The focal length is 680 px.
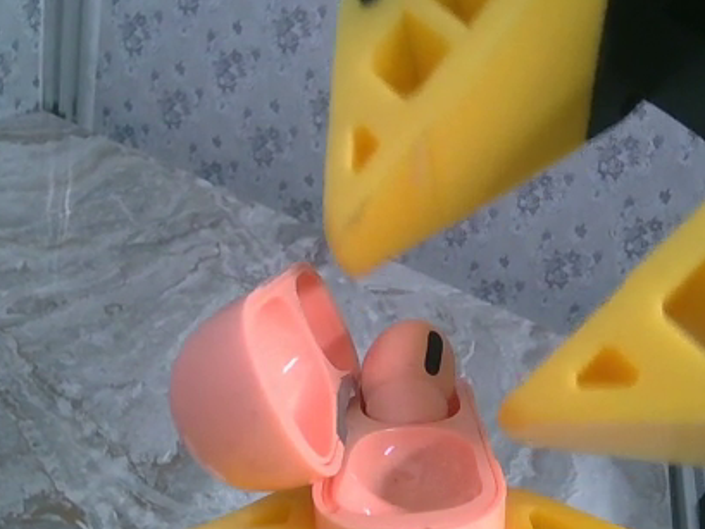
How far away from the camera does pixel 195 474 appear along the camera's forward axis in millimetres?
406

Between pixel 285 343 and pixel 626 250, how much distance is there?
0.647 m

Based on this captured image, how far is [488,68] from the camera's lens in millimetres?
92

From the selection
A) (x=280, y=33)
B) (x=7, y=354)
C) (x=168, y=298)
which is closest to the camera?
(x=7, y=354)

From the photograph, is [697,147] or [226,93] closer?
[697,147]

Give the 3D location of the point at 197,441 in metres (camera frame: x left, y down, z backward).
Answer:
(0.016, 0.018, -0.070)

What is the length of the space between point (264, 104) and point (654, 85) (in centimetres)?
63.9

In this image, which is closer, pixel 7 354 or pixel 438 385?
pixel 438 385

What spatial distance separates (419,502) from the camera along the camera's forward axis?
0.261 feet

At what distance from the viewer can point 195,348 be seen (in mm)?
71

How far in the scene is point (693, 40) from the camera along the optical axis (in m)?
0.119

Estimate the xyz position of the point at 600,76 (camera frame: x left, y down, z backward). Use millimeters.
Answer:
(-44, -34, -119)

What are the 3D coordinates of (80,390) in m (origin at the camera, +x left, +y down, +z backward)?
(0.173, 0.080, -0.440)

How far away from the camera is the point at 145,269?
56.5 cm

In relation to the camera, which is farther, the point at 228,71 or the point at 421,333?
the point at 228,71

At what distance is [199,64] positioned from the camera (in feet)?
2.454

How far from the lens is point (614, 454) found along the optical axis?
84 mm

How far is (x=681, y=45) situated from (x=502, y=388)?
457 millimetres

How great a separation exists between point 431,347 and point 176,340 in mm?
426

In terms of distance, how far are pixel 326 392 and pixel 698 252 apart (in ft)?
0.157

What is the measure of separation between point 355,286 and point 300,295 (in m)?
0.526

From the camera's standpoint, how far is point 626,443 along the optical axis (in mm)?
80

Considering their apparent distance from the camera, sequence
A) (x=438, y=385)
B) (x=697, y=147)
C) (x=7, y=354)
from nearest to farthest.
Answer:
(x=438, y=385) < (x=7, y=354) < (x=697, y=147)
